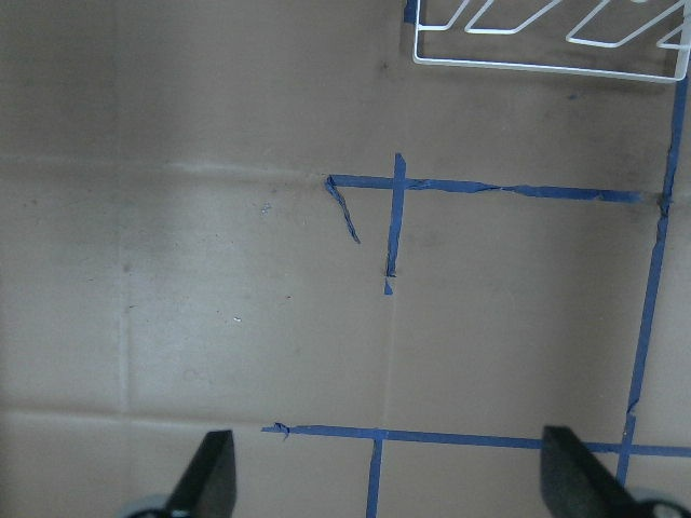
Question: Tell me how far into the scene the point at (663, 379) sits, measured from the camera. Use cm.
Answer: 47.3

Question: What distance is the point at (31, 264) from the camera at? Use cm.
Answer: 46.5

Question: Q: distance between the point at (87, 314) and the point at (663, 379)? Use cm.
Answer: 54.7

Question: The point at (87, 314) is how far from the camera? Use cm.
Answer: 47.2

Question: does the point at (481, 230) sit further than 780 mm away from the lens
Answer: No.

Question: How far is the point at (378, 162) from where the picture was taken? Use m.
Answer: 0.446

